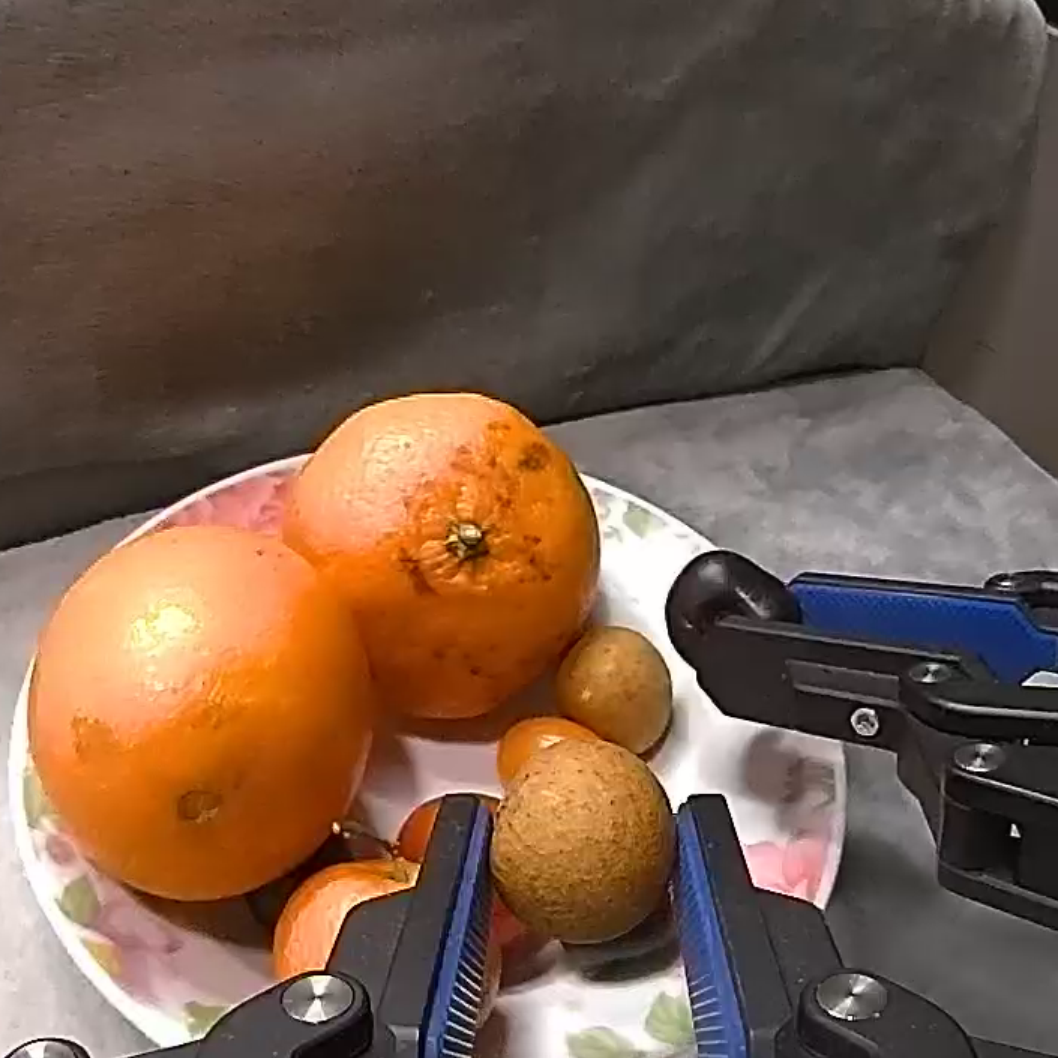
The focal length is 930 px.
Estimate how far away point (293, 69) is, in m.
0.196
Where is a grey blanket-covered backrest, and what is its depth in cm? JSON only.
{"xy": [153, 158], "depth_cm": 18.9}
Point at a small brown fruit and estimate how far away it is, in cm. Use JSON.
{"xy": [614, 688], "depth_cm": 20.3}
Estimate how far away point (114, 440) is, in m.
0.236
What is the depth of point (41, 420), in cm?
21.6
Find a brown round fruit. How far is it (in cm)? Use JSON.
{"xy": [581, 841], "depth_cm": 10.7}
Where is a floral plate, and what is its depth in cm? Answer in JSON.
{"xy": [797, 788], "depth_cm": 19.1}
